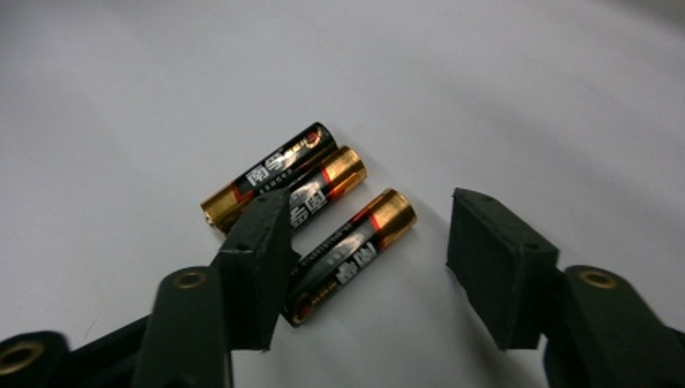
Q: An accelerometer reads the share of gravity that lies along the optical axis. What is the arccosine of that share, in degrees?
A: Around 29 deg
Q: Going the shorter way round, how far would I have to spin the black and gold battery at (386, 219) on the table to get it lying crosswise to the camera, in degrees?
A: Around 40 deg
